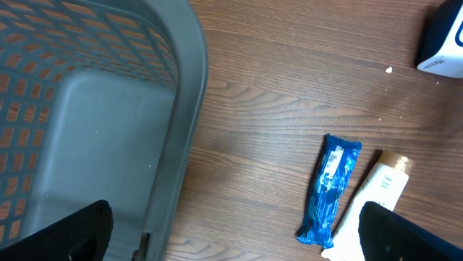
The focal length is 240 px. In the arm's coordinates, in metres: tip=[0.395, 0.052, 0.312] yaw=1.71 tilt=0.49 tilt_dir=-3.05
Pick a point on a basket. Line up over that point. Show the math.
Basket: at (103, 58)
Where the gripper would land: (227, 156)
Offset right in the picture ≈ -0.177 m
Offset up in the picture ≈ 0.144 m
Picture right, in the arm's axes = (cos(yaw), sin(yaw)) = (cos(1.71), sin(1.71)) = (-0.139, 0.990)
Picture up, in the arm's axes = (-sin(yaw), cos(yaw)) = (-0.990, -0.139)
Move = offset right · picture right + offset up · picture up = -0.177 · (-0.139, 0.990) + 0.144 · (-0.990, -0.139) = (-0.118, -0.195) m
Target = tip + move = (0.395, 0.052) + (-0.118, -0.195) = (0.277, -0.143) m
Length of the move = √((-0.118)² + (-0.195)²) = 0.228 m
Lined up already (within 0.02 m)? 0.228 ≥ 0.02, so no
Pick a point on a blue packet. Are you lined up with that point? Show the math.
Blue packet: at (341, 151)
Where the gripper would land: (227, 156)
Offset right in the picture ≈ 0.187 m
Offset up in the picture ≈ 0.012 m
Picture right, in the arm's axes = (cos(yaw), sin(yaw)) = (cos(1.71), sin(1.71)) = (-0.139, 0.990)
Picture up, in the arm's axes = (-sin(yaw), cos(yaw)) = (-0.990, -0.139)
Move = offset right · picture right + offset up · picture up = 0.187 · (-0.139, 0.990) + 0.012 · (-0.990, -0.139) = (-0.038, 0.183) m
Target = tip + move = (0.395, 0.052) + (-0.038, 0.183) = (0.357, 0.235) m
Length of the move = √((-0.038)² + 0.183²) = 0.187 m
Lined up (within 0.02 m)? 0.187 ≥ 0.02, so no
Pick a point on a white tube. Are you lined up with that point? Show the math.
White tube: at (385, 182)
Where the gripper would land: (227, 156)
Offset right in the picture ≈ 0.251 m
Offset up in the picture ≈ -0.036 m
Picture right, in the arm's axes = (cos(yaw), sin(yaw)) = (cos(1.71), sin(1.71)) = (-0.139, 0.990)
Picture up, in the arm's axes = (-sin(yaw), cos(yaw)) = (-0.990, -0.139)
Move = offset right · picture right + offset up · picture up = 0.251 · (-0.139, 0.990) + (-0.036) · (-0.990, -0.139) = (0.001, 0.253) m
Target = tip + move = (0.395, 0.052) + (0.001, 0.253) = (0.396, 0.305) m
Length of the move = √(0.001² + 0.253²) = 0.253 m
Lined up (within 0.02 m)? 0.253 ≥ 0.02, so no
